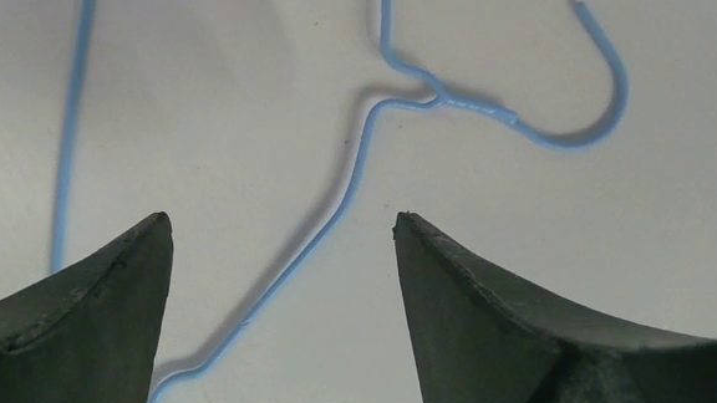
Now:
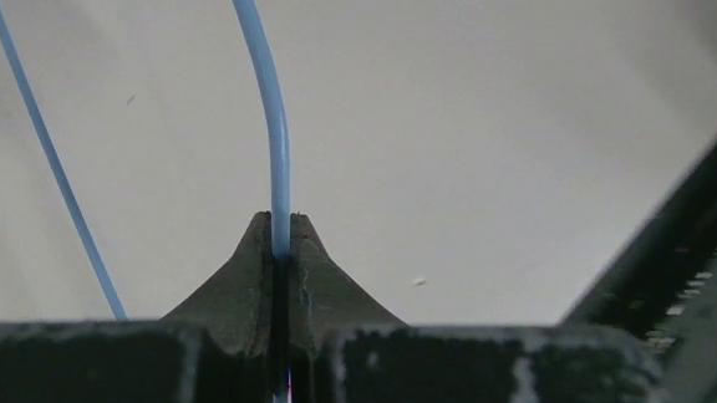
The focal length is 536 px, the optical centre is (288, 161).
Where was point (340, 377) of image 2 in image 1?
on the gripper
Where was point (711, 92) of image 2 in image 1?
out of view
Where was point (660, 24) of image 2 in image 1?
out of view
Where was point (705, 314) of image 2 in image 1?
out of view
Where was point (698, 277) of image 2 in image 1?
out of view
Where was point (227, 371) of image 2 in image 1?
on the gripper
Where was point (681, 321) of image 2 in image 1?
out of view
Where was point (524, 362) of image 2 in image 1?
on the gripper
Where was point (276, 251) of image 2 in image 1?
on the gripper
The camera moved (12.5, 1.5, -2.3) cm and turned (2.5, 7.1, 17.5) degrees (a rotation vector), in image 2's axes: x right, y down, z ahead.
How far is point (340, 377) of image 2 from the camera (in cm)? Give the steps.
Match in image 1: it moves with the camera, so can't triangulate
Depth by eye ≈ 3.2 cm
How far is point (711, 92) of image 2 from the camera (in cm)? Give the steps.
Match in image 1: out of view, so can't triangulate
Depth by eye ≈ 30.7 cm
